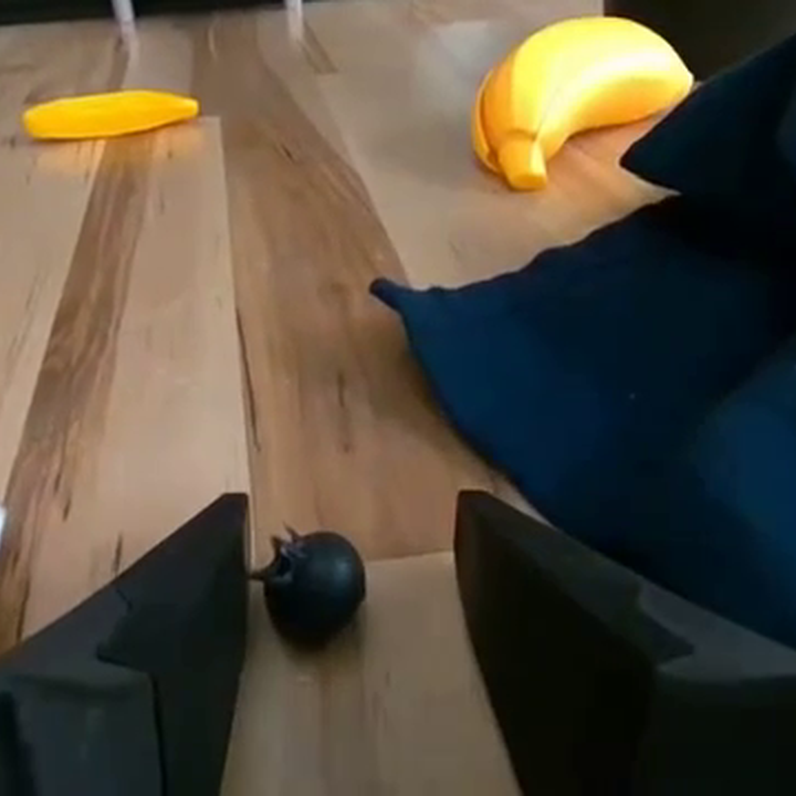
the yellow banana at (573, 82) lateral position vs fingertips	right 7.7 centimeters
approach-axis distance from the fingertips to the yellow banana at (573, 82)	15.0 centimeters
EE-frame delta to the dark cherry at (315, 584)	left 0.8 centimeters, down 0.3 centimeters and back 1.1 centimeters
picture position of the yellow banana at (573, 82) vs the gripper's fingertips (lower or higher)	higher
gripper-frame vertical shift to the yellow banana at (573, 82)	up 7.1 centimeters
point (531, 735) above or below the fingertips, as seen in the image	below
